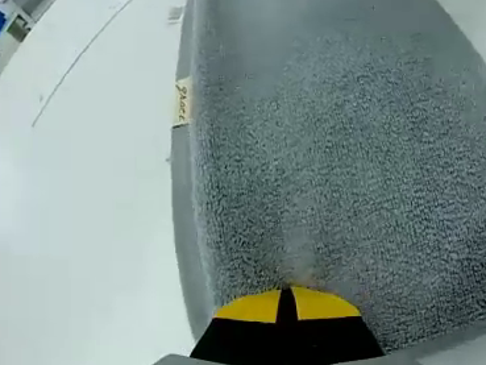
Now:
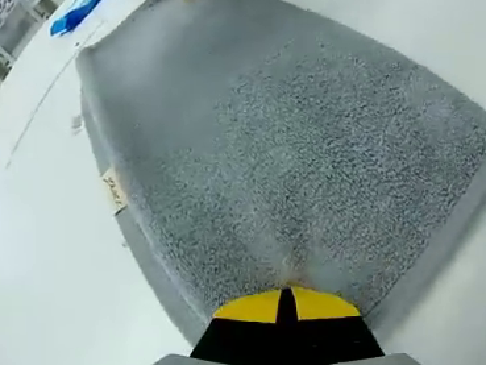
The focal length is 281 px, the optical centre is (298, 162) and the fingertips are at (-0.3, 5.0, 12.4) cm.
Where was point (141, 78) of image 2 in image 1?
[256, 7]
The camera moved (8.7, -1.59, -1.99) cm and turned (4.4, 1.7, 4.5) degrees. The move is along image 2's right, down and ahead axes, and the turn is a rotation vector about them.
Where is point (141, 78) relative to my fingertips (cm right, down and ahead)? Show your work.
Match in image 1: (256, 7)
Lens distortion: too large to triangulate
Depth ≈ 18.7 cm
Right of the camera ≈ -12.2 cm
Down from the camera ≈ -6.6 cm
From the fingertips = (right, down, depth) - fingertips = (-12.2, -6.6, 18.7) - (-0.3, 5.0, 12.4) = (-11.9, -11.6, 6.3) cm
Between the fingers? no
